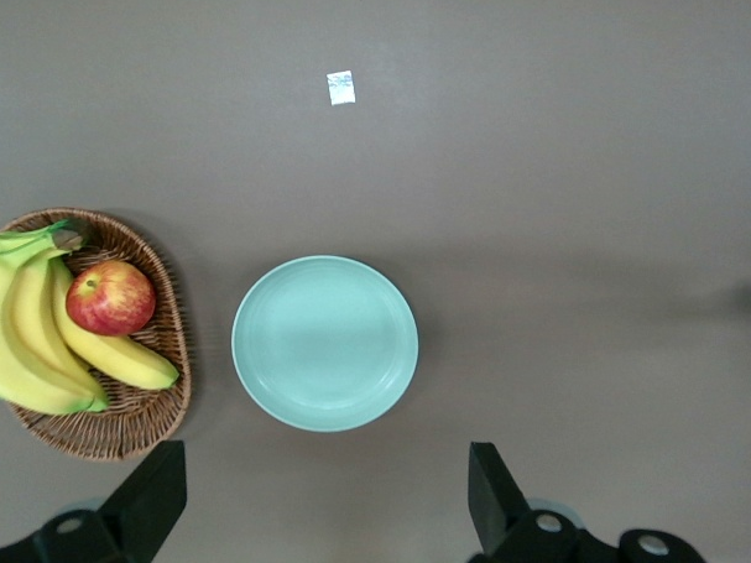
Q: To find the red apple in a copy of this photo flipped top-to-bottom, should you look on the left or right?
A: left
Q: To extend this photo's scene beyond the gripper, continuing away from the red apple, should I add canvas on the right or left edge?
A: right
